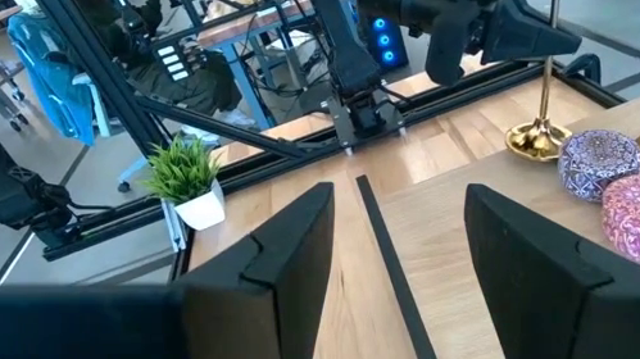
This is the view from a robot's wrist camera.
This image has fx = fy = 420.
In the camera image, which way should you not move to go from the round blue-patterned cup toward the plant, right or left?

Right

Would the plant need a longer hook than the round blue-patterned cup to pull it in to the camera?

Yes

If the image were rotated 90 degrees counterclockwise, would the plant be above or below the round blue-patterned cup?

Below

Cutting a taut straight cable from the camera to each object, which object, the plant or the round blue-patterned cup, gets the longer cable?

The plant

